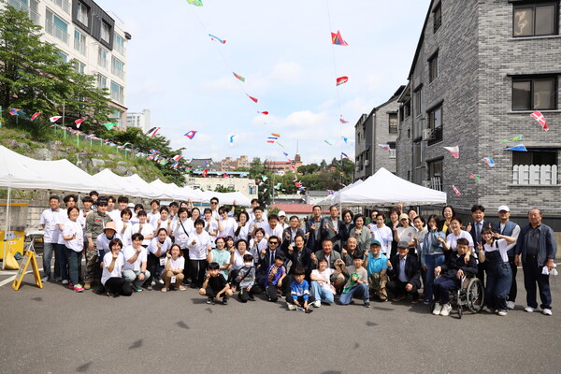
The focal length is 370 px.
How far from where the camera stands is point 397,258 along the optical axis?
7.43 metres

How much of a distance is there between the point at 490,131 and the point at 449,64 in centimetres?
442

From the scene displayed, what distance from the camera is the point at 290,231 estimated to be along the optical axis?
8445 mm

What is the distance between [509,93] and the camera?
1384cm

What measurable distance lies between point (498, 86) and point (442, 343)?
12.3 meters

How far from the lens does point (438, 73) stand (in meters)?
18.0

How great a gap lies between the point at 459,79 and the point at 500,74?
195 centimetres

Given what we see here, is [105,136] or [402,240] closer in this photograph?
[402,240]

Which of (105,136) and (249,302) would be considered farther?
(105,136)

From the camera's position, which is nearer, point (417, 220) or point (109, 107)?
point (417, 220)

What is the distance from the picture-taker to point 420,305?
7.08 m

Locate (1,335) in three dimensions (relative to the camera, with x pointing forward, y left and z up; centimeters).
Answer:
(482, 363, -193)

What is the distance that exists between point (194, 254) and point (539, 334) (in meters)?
6.34

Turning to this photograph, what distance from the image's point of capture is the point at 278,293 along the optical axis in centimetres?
771

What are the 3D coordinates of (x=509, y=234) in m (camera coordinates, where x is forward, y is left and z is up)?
(6.67, -4.11, -0.85)

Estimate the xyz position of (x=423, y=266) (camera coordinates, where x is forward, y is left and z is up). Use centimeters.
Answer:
(727, -280, -155)

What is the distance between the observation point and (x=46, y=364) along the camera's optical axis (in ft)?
13.3

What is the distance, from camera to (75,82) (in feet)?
85.8

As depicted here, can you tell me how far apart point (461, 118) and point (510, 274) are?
10763 mm

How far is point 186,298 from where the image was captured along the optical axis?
23.6ft

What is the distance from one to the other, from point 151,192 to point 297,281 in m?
12.8

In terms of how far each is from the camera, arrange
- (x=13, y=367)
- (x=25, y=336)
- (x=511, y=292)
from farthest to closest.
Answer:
(x=511, y=292), (x=25, y=336), (x=13, y=367)

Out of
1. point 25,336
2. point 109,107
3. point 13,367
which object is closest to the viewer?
point 13,367
